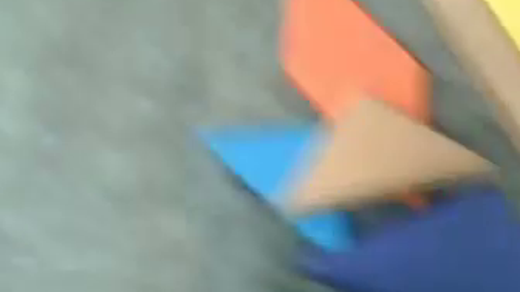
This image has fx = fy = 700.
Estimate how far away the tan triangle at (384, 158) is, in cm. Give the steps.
Physical span: about 2.3 cm
Edge pixels: (372, 99), (392, 195)
Span in the image = sqrt((392 - 372)^2 + (195 - 99)^2) = 98 px
Depth = focal length * physical span / span in the image = 700 * 2.3 / 98 = 16.4 cm
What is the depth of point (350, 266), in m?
0.151
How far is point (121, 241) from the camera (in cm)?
16.7
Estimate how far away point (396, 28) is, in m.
0.174
